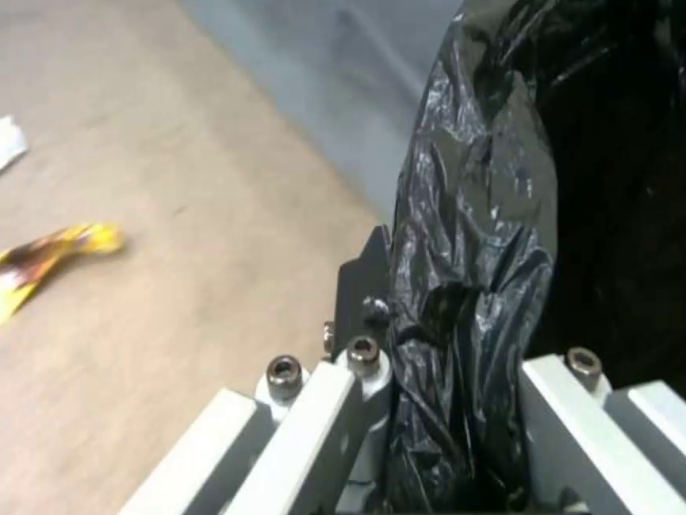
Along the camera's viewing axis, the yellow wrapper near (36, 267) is 0.54 meters out.
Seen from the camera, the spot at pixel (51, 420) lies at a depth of 0.45 meters.
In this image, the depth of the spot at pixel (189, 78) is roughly 0.84 meters.
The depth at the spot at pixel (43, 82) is 0.87 meters.
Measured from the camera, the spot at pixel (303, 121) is 0.59 meters away.
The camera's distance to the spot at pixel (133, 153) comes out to 0.71 meters.
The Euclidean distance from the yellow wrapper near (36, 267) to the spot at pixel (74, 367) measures 0.14 meters.
